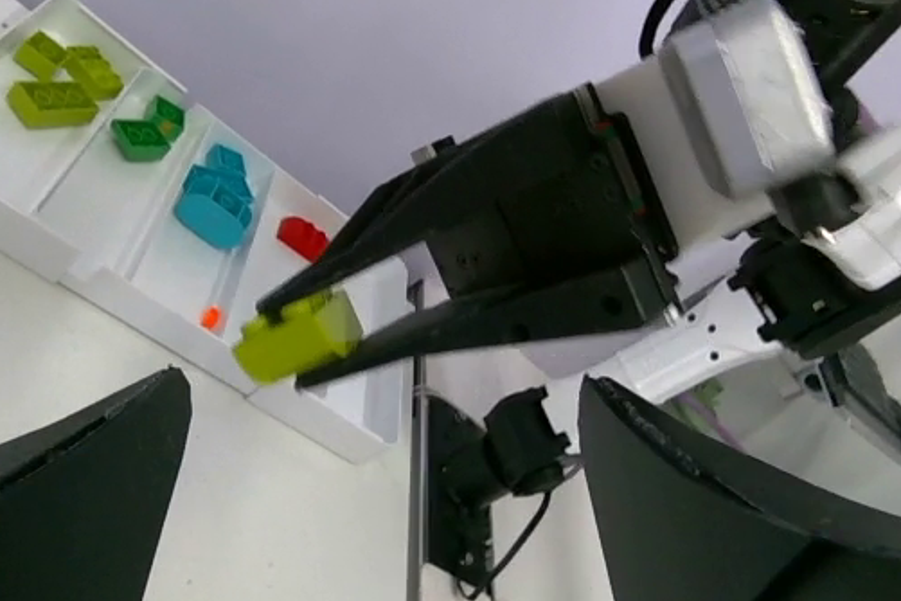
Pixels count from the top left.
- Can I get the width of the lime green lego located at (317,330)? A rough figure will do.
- 22 mm
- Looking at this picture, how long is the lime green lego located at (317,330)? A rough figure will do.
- 44 mm
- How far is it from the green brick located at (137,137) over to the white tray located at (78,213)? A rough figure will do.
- 104 mm
